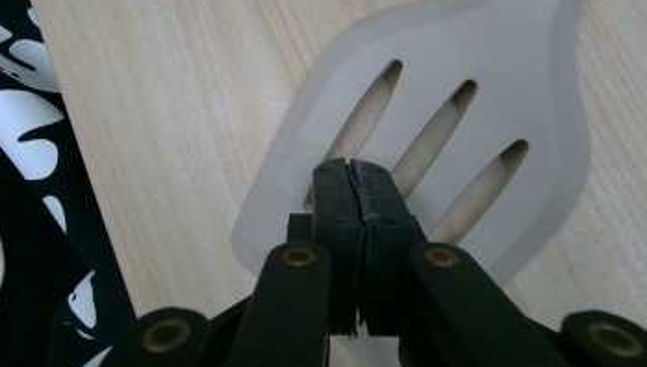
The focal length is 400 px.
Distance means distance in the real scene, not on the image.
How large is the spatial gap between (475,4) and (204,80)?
0.279ft

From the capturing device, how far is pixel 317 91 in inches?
4.73

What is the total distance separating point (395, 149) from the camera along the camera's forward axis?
117mm

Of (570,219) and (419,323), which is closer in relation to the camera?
(419,323)

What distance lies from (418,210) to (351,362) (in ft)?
0.143

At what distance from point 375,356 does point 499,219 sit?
0.050 meters

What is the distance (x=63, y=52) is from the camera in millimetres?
134

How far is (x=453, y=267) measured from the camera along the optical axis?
0.226 feet

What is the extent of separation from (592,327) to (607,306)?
0.062 m

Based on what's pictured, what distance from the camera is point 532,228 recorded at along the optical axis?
0.363ft

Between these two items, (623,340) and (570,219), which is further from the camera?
(570,219)

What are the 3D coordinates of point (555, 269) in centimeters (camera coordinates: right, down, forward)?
(6.2, 2.3, 10.9)

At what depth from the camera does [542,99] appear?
0.112 metres

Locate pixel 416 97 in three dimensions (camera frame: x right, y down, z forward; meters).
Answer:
(0.027, -0.025, 0.116)

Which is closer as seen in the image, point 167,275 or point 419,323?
point 419,323

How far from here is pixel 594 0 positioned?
0.112 meters

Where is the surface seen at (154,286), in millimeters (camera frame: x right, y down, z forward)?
(-53, 32, 125)

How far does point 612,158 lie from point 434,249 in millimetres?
70

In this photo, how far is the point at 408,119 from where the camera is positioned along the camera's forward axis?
0.116 meters

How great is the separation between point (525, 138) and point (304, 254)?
7.6 centimetres

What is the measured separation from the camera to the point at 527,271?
11.0 centimetres
